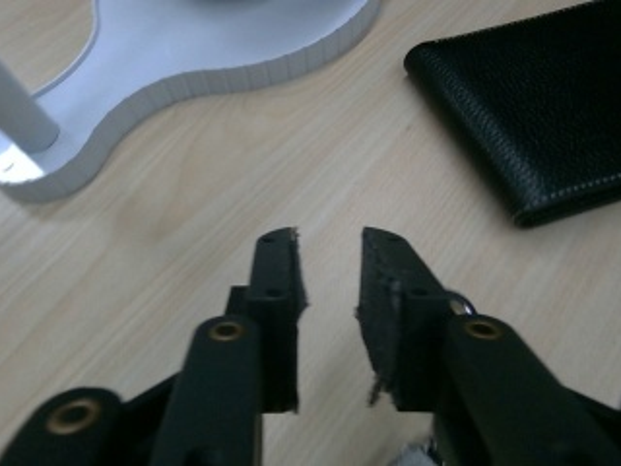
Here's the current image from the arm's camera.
The black leather wallet at column 565, row 107 is at a depth of 17 centimeters.
Of the surface at column 445, row 263 and the surface at column 41, row 63, nearest the camera position is the surface at column 445, row 263.
From the viewpoint of this photo, the white stand at column 204, row 59 is 21 centimeters away.
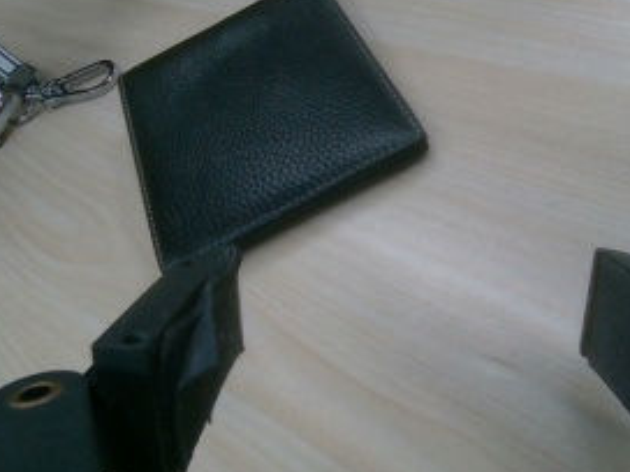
The surface at column 114, row 214 is at a depth of 22 centimeters.
Of the surface at column 28, row 40 and the black leather wallet at column 260, row 109, nearest the camera position is the black leather wallet at column 260, row 109.
From the viewpoint of this photo, the surface at column 68, row 54 is 30 centimeters away.
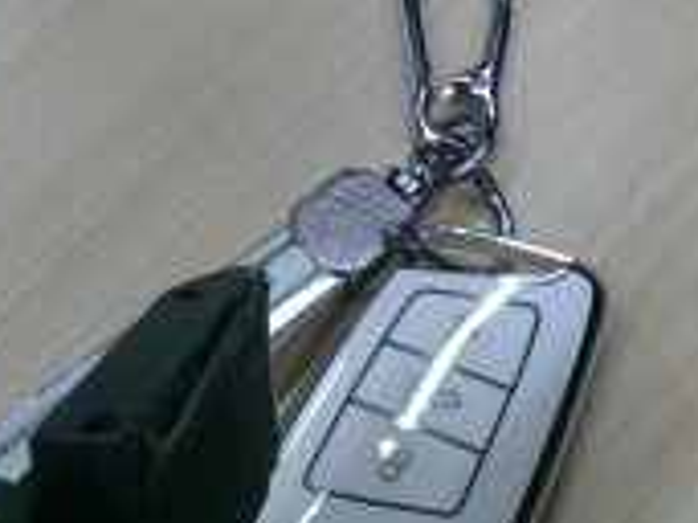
The surface at column 463, row 422 is at a depth of 13 centimeters.
From the viewpoint of this photo, the polished metal carabiner clip at column 459, row 46 is 17 centimeters away.
